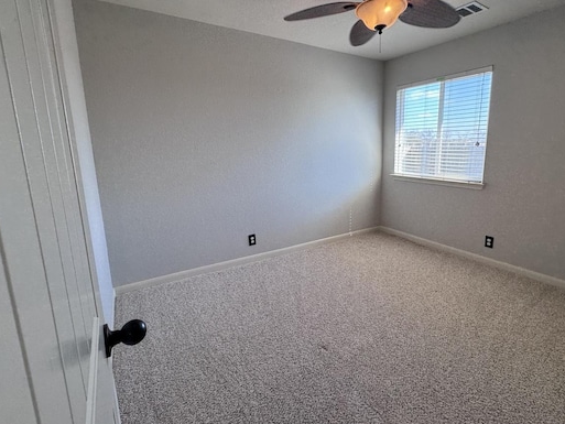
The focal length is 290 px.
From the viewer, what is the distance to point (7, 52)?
307mm

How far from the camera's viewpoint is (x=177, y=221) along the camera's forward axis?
2.82 meters

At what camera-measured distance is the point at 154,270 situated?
2797 mm

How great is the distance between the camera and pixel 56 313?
14.4 inches

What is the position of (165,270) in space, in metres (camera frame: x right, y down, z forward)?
(-1.06, 0.53, 2.84)

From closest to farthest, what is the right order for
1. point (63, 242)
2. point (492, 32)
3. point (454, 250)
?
point (63, 242), point (492, 32), point (454, 250)

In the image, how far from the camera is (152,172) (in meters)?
2.64

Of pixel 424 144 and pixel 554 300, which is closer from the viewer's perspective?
pixel 554 300

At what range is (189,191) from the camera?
9.24ft

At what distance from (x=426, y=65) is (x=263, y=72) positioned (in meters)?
1.88

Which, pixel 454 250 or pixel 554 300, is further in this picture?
pixel 454 250

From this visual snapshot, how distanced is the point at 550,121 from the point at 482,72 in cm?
78

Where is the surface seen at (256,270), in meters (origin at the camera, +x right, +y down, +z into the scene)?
(-0.25, 0.58, 3.03)

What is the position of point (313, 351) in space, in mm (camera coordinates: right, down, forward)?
(199, 849, 1838)

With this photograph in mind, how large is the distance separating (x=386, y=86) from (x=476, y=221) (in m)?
2.04

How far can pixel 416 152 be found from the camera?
11.3ft

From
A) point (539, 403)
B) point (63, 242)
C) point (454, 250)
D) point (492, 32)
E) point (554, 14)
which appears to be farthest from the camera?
point (454, 250)

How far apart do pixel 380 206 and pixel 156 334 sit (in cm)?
310

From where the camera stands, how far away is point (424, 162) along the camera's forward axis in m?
3.38

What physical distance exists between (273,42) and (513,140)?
2505 millimetres

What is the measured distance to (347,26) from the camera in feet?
8.36

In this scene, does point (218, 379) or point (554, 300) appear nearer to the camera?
point (218, 379)

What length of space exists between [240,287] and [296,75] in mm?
2255
